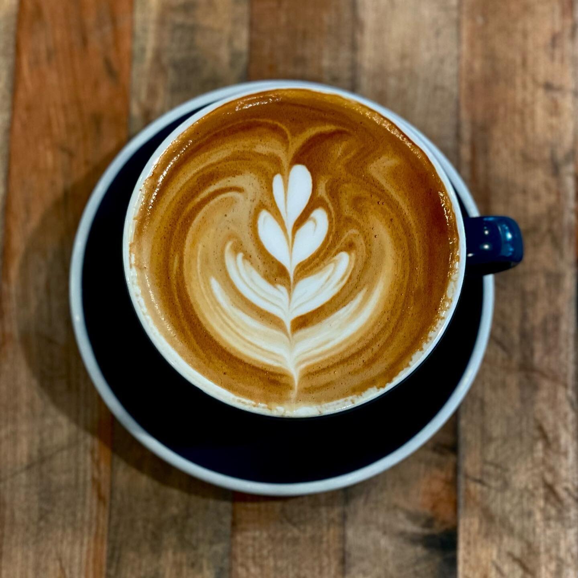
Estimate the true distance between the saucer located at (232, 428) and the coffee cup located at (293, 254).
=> approx. 6.6 centimeters
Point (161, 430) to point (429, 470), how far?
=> approx. 10.0 centimeters
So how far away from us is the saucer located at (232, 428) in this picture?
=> approx. 31.9 centimeters
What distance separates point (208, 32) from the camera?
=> approx. 36.1 centimeters
